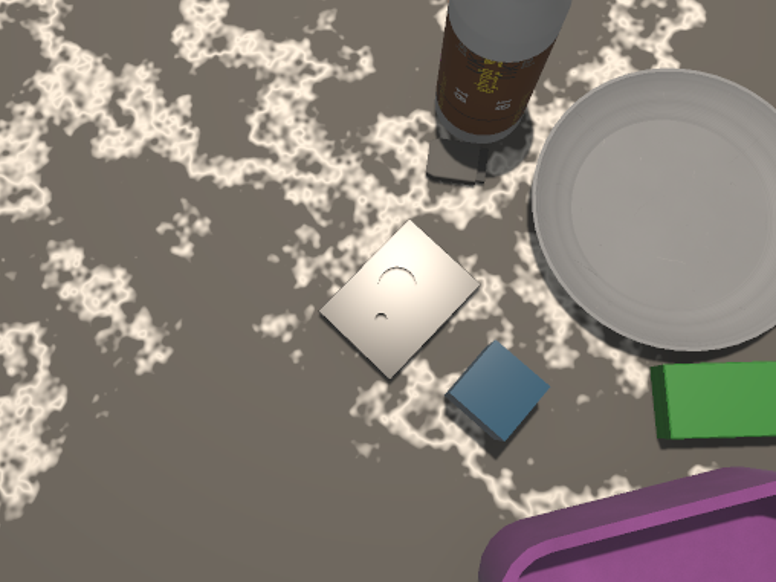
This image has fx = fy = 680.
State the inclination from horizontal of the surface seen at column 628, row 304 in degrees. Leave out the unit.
25

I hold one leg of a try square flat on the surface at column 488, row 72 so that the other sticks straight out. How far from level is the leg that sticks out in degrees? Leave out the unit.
0

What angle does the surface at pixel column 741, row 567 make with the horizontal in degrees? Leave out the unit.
0

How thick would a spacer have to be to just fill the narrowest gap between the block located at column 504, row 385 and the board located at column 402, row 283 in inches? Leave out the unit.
1.2

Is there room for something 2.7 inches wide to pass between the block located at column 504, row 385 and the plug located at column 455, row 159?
yes

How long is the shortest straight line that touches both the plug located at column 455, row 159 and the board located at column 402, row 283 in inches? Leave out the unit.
1.4

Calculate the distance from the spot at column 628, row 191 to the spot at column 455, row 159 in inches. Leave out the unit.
4.8

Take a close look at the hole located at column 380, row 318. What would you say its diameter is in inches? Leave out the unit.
0.3

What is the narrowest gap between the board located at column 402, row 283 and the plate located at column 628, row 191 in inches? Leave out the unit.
1.8

